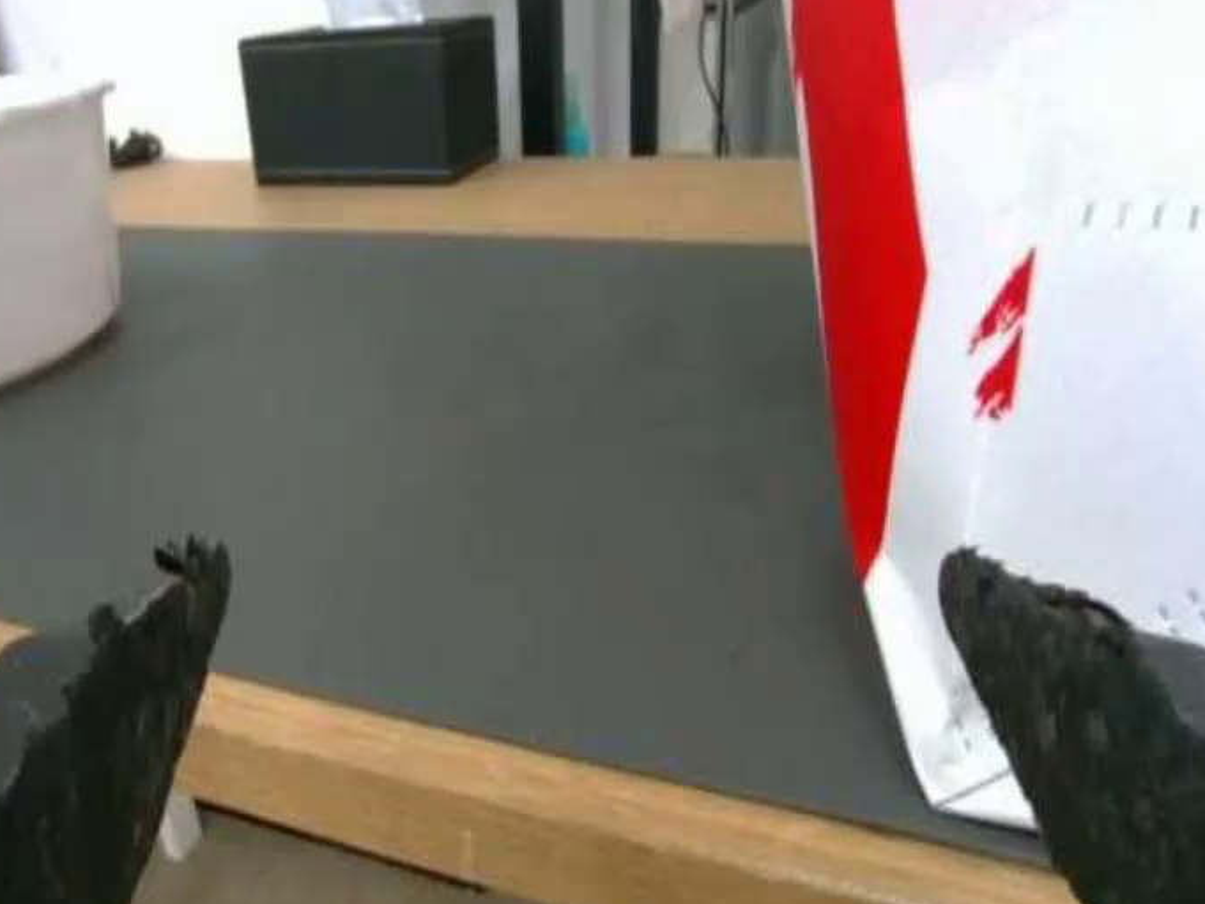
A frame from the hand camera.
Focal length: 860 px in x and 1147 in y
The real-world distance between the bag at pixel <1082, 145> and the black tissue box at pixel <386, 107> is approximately 65 cm.
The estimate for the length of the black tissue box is 22 cm.
